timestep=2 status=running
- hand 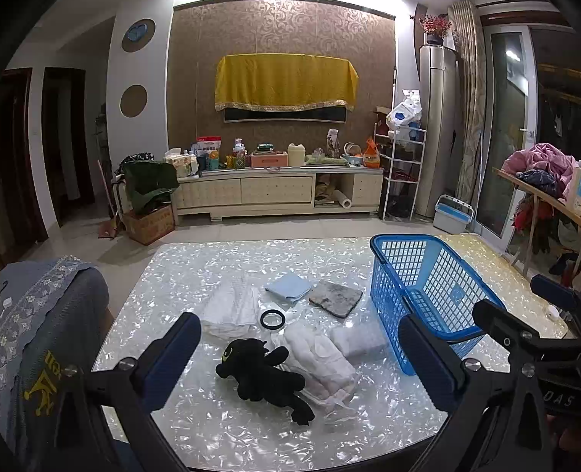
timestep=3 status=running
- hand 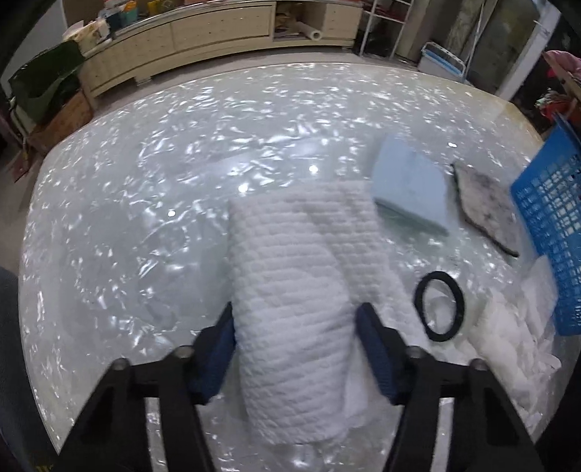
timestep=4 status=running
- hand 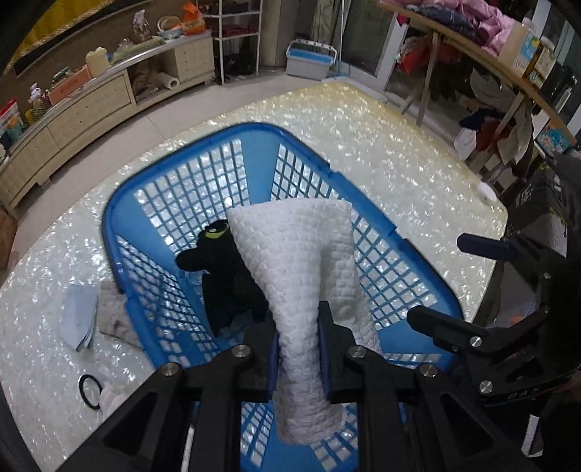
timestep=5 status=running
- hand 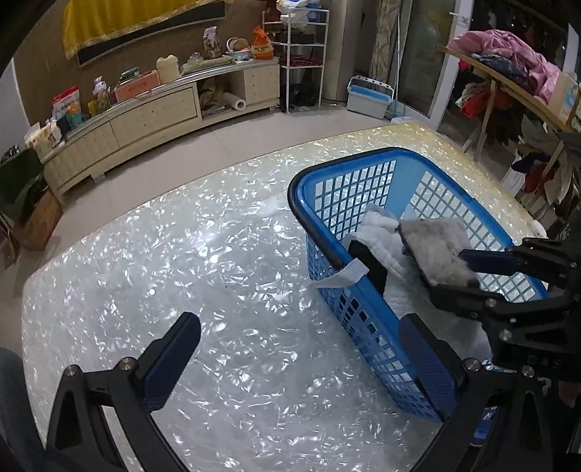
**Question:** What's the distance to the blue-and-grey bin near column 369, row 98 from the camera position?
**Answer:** 1469 mm

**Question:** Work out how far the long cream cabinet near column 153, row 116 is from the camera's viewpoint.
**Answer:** 1062 mm

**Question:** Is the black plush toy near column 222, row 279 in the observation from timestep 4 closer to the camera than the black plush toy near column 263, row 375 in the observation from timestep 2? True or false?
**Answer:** true

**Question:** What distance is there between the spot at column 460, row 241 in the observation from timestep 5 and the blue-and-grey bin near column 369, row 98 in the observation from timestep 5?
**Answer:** 1725 mm

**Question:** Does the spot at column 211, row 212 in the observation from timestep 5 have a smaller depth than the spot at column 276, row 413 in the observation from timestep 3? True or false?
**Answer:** false

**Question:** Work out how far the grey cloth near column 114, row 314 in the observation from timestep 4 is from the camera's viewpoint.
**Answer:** 210 mm

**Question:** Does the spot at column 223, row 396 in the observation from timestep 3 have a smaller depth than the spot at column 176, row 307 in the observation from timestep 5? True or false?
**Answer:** true

